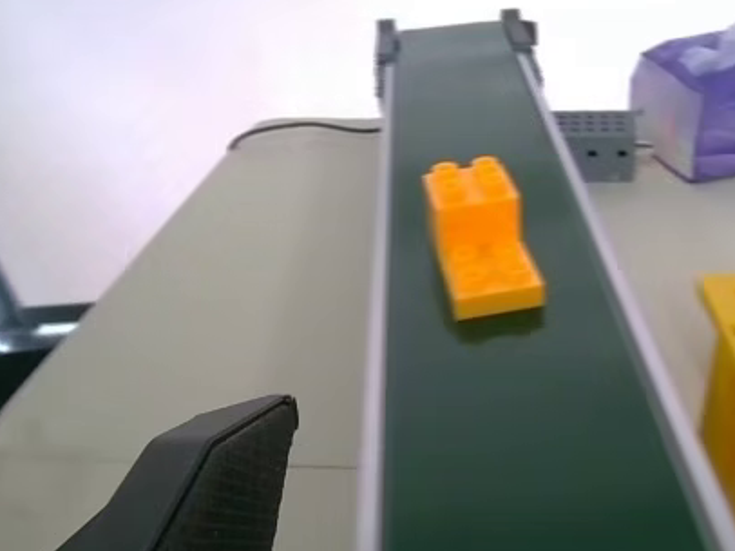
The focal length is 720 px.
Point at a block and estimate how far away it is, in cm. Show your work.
Pixel: (484, 238)
Opposite edges: (433, 250), (522, 227)
Size in pixels = √((522 - 433)² + (250 - 227)²) = 92 px
Actual size ≈ 3.4 cm
Distance from the camera = focal length × actual size / size in pixels = 720 × 3.4 / 92 = 26.6 cm
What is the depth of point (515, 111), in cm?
41.6
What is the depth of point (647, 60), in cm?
50.1
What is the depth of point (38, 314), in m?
1.011
